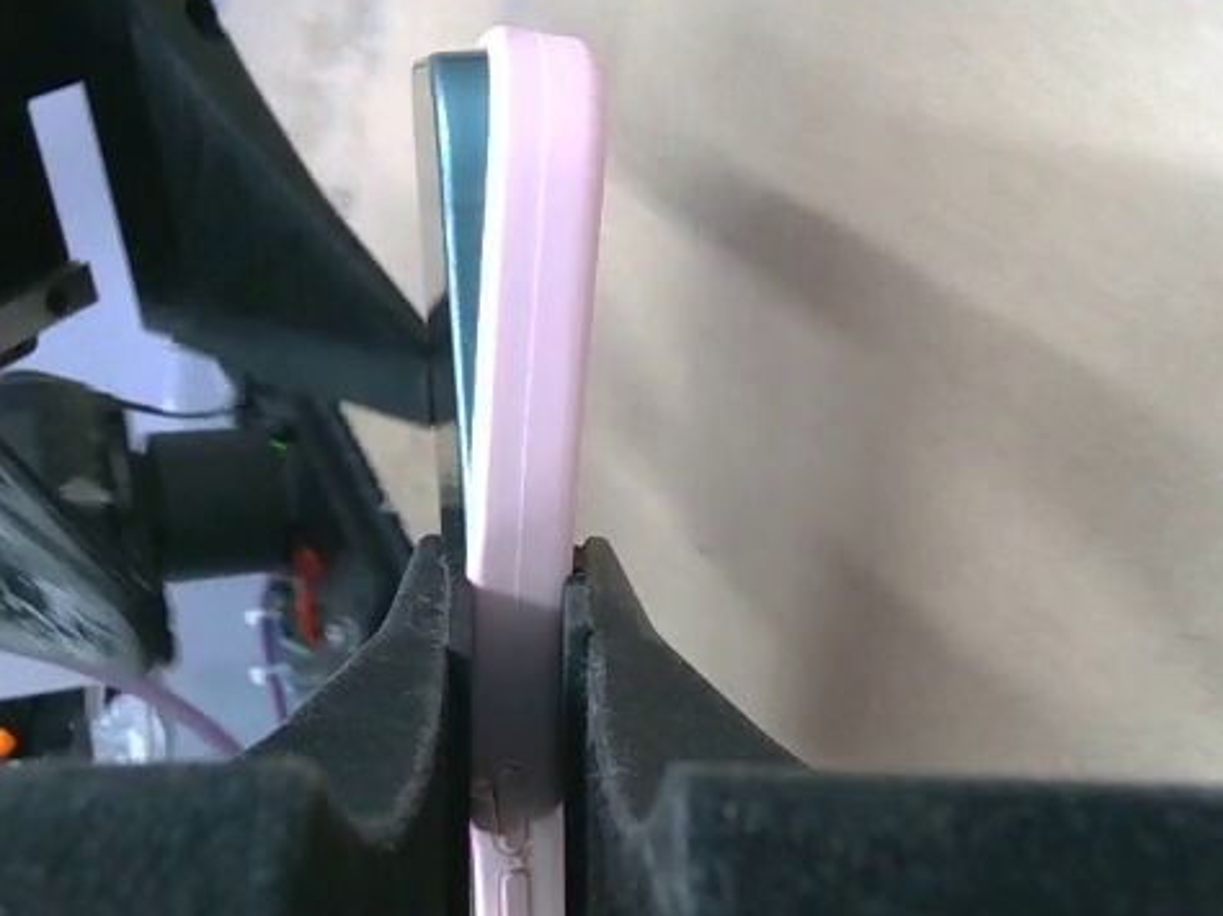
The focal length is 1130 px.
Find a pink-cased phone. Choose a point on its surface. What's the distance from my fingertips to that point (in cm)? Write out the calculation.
Where the fingertips would meet: pixel (522, 559), depth ~ 15.0 cm
Pink-cased phone: pixel (548, 91), depth ~ 11.2 cm
Ahead = object depth - fingertip depth = 11.2 - 15.0 = -3.8 cm
Right of the fingertips ~ 0.3 cm
Down from the fingertips ~ -5.0 cm
Straight-line distance = sqrt(ahead**2 + right**2 + down**2) = sqrt((-3.8)**2 + 0.3**2 + (-5.0)**2) = 6.3 cm
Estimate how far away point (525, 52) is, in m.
0.114
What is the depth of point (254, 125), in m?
0.193
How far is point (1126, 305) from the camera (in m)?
0.150
